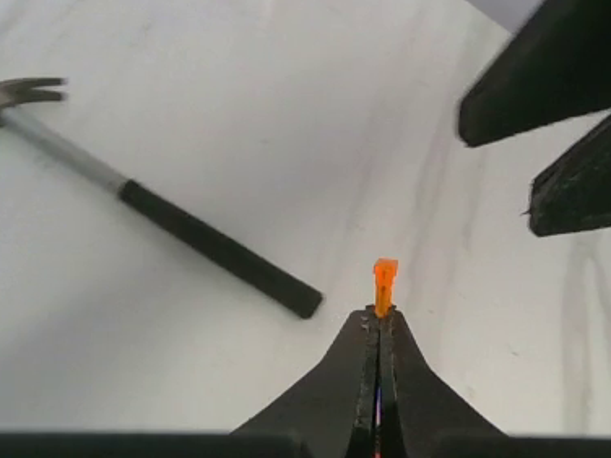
[request] How far into the scene is the spot at (127,34), counting from the camera?
A) 49.0 cm
B) 76.2 cm
[reply] A) 49.0 cm
[request] For this image, determine the depth of the spot at (452,281).
A) 41.7 cm
B) 23.7 cm
[reply] A) 41.7 cm
[request] Which has more distance from the camera: the spot at (429,220) or the spot at (324,314)?
A) the spot at (429,220)
B) the spot at (324,314)
[reply] A) the spot at (429,220)
[request] At what distance from the camera does the spot at (137,96) appear?
A) 66.9 cm
B) 45.3 cm
C) 20.7 cm
D) 30.6 cm
[reply] B) 45.3 cm
[request] What depth does the camera see the spot at (285,272) at?
A) 3.6 cm
B) 17.0 cm
C) 7.8 cm
D) 37.2 cm
[reply] D) 37.2 cm
[request] If I'm looking through this camera, how far away is the spot at (559,273)?
A) 31.1 cm
B) 44.7 cm
[reply] B) 44.7 cm
